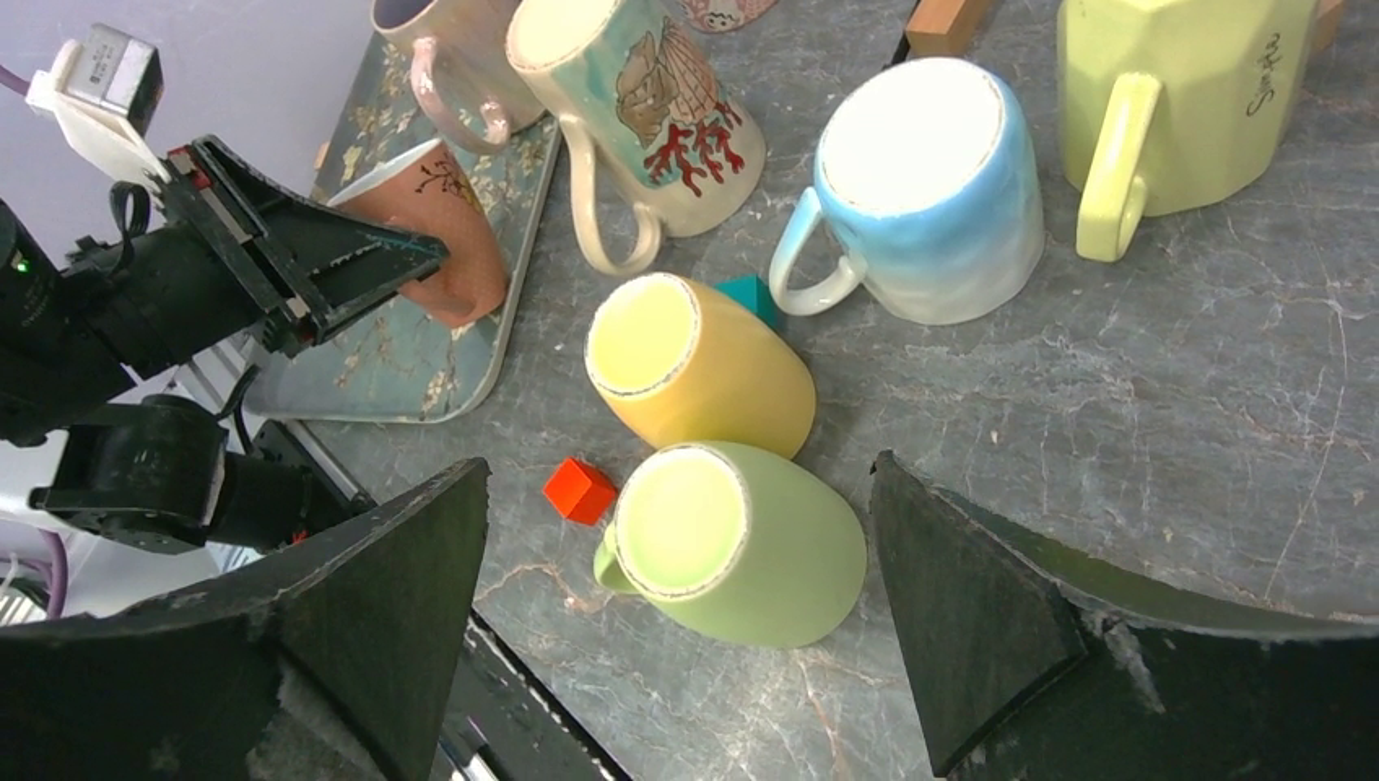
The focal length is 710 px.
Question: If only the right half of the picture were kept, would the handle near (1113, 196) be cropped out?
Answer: No

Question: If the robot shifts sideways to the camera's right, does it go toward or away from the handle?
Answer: Toward

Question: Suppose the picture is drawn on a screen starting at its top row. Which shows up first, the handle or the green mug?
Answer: The handle

